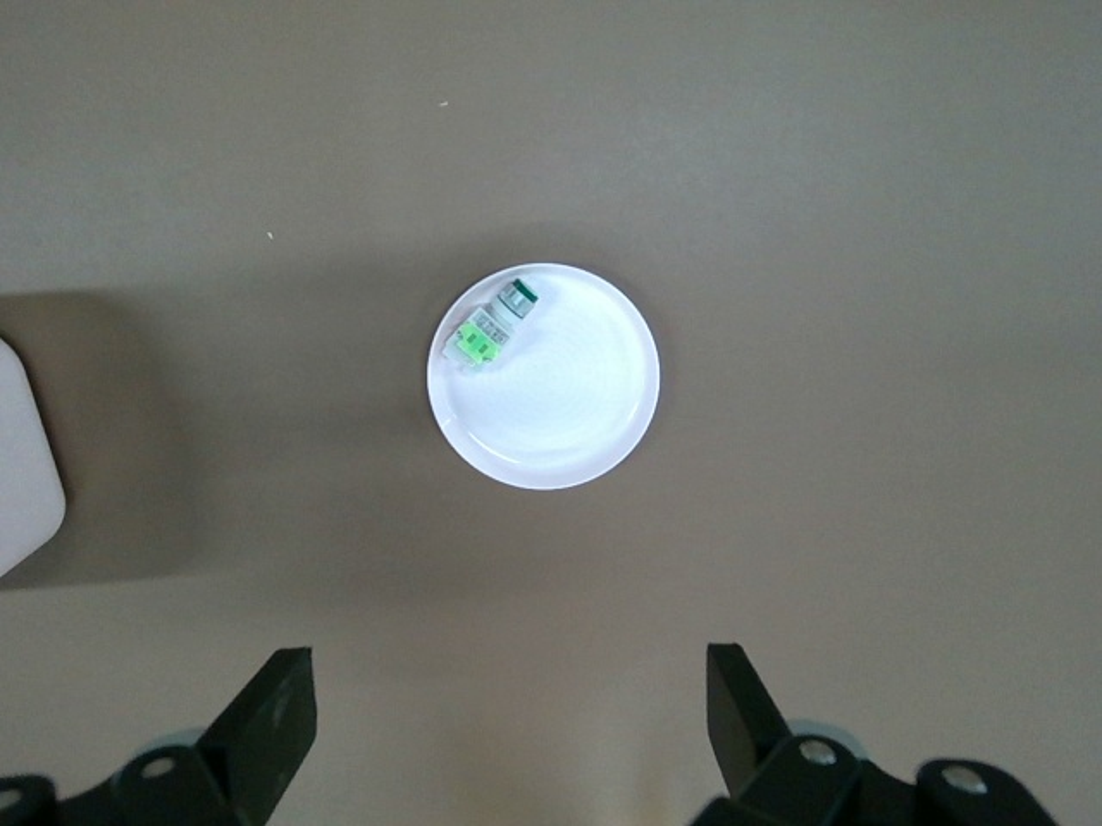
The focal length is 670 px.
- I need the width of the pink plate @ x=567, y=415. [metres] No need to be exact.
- 0.19 metres
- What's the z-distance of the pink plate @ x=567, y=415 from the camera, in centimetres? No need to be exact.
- 55 centimetres
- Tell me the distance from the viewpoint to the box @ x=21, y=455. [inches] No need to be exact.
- 20 inches
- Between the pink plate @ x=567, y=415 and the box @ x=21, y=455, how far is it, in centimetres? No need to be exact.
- 43 centimetres
